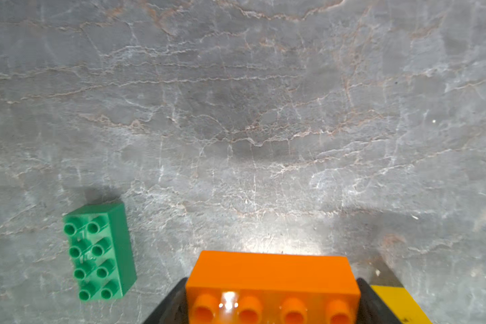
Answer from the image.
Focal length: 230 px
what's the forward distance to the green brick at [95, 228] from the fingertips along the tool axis 6 cm.
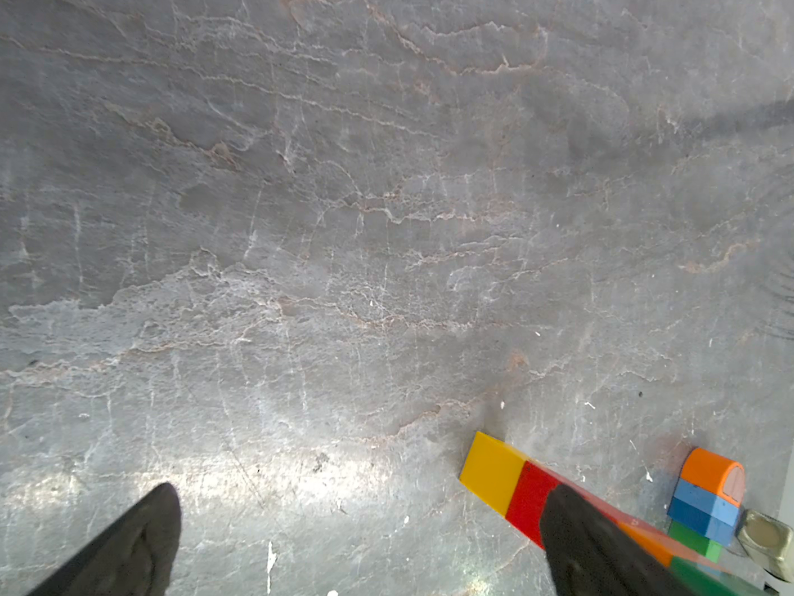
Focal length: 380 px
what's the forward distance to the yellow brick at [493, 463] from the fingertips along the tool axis 9 cm.
